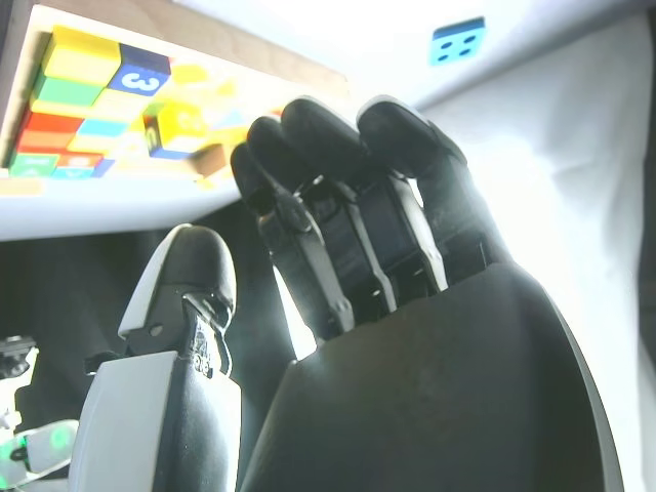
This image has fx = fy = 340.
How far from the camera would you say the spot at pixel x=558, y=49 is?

around 34.9 cm

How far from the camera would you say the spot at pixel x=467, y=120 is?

around 41.3 cm

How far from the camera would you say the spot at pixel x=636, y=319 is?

around 35.4 cm

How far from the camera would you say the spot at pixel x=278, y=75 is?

around 24.0 cm

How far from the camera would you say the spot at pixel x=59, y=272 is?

around 70.9 cm

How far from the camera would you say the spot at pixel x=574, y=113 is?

around 35.1 cm

